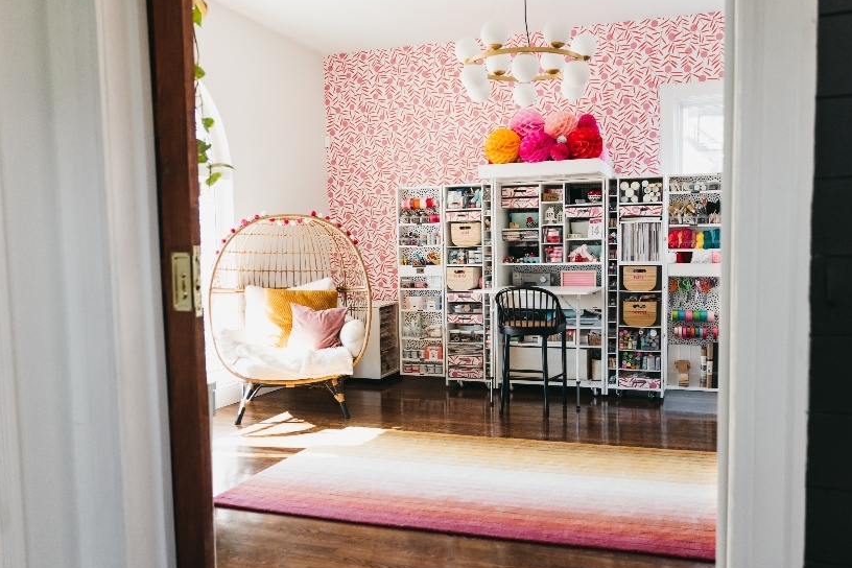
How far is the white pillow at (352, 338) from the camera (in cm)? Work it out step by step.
Opposite edges: (354, 318), (354, 357)
Actual size ≈ 28.2 cm
Size in the image = 357 − 318 = 39 px
Focal length ≈ 670 px
Depth = focal length × actual size / size in the image = 670 × 28.2 / 39 = 484.5 cm
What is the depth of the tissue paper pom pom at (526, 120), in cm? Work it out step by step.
Opposite edges: (510, 128), (541, 114)
Actual size ≈ 27.3 cm
Size in the image = √((541 − 510)² + (128 − 114)²) = 34 px
Depth = focal length × actual size / size in the image = 670 × 27.3 / 34 = 538.0 cm
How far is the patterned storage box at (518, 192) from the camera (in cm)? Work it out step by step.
Opposite edges: (501, 192), (538, 192)
Actual size ≈ 30.5 cm
Size in the image = 538 − 501 = 37 px
Depth = focal length × actual size / size in the image = 670 × 30.5 / 37 = 552.3 cm
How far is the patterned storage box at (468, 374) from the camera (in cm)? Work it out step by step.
Opposite edges: (448, 374), (484, 374)
Actual size ≈ 30.4 cm
Size in the image = 484 − 448 = 36 px
Depth = focal length × actual size / size in the image = 670 × 30.4 / 36 = 565.8 cm
